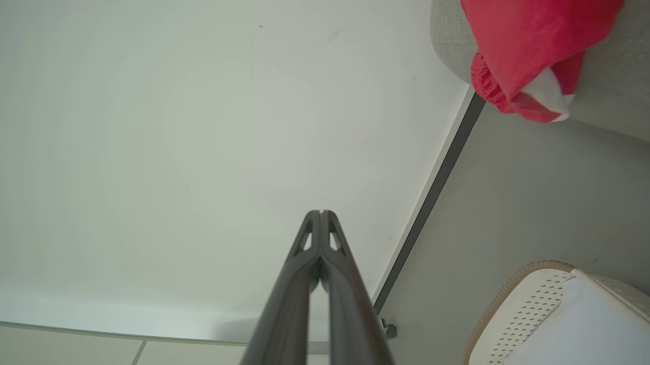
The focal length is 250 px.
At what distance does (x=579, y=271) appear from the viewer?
0.282 m

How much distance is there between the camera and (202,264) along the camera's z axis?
0.888 meters

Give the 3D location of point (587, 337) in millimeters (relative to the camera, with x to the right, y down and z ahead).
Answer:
(385, 200, 335)

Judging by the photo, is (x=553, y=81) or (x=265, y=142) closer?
(x=553, y=81)

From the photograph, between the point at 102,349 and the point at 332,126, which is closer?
the point at 332,126

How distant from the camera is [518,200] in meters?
0.541

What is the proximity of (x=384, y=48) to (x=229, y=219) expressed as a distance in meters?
0.649

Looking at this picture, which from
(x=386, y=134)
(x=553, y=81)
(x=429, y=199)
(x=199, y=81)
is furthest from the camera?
(x=429, y=199)

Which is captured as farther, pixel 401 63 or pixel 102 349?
pixel 102 349

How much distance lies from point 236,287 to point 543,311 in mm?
920

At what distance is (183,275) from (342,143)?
74.8cm

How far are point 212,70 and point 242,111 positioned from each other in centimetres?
11.0

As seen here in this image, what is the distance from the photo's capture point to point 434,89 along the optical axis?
63.7 cm

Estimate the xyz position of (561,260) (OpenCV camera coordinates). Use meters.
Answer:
(0.435, 0.108, 0.436)

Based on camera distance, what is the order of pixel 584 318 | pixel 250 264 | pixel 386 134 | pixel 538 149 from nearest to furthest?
pixel 584 318, pixel 538 149, pixel 386 134, pixel 250 264

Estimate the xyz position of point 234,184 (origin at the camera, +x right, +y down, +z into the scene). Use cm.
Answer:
(-26.4, -4.9, 73.6)

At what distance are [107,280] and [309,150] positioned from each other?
89.4 centimetres

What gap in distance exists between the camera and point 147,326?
1.050 meters

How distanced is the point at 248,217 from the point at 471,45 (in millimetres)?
707

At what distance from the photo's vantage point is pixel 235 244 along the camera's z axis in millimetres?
854

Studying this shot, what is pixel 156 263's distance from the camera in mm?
869

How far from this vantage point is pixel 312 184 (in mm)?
756

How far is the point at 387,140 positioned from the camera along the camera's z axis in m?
0.700
